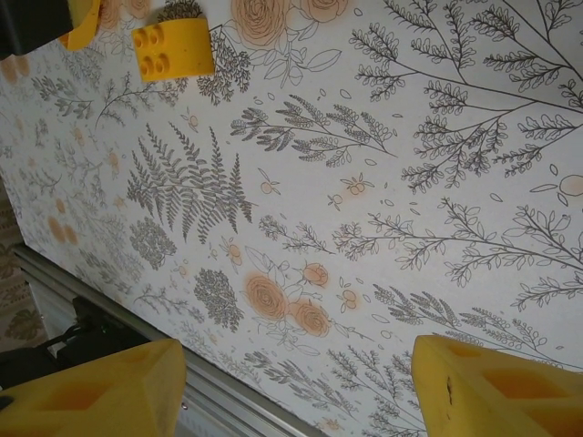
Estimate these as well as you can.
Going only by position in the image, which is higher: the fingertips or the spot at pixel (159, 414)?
In the image, the fingertips appear higher than the spot at pixel (159, 414).

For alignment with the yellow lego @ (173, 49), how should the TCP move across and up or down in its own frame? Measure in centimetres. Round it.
Move 7 cm to the left and 7 cm up.

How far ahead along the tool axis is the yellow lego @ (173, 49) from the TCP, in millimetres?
166 mm along the approach axis.

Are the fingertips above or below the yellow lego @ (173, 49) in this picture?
In the picture, the fingertips are below the yellow lego @ (173, 49).

